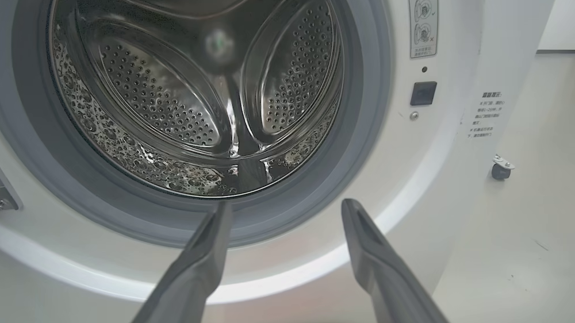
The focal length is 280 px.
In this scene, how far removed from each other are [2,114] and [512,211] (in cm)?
105.2

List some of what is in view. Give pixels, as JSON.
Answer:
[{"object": "drum", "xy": [189, 71]}]

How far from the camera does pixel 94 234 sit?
0.262 metres

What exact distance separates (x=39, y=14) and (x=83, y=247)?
8.19 inches

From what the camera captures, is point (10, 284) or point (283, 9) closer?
point (10, 284)

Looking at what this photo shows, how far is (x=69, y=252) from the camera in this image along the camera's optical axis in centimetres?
26.7

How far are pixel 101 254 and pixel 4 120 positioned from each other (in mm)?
148

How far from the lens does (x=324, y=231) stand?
0.289 meters

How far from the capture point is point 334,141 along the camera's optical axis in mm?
245

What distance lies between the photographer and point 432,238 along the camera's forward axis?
312 mm

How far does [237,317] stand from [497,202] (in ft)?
2.771

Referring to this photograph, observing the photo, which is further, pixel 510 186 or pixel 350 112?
pixel 510 186

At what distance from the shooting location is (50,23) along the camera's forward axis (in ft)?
0.747

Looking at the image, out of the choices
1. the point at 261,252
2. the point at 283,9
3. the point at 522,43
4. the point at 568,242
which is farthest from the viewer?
the point at 568,242

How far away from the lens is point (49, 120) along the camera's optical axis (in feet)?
0.754

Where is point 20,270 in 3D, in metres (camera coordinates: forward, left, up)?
(0.241, 0.248, -0.102)

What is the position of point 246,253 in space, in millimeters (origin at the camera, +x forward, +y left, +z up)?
(294, 43, -99)

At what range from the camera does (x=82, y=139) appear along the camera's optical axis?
0.279m
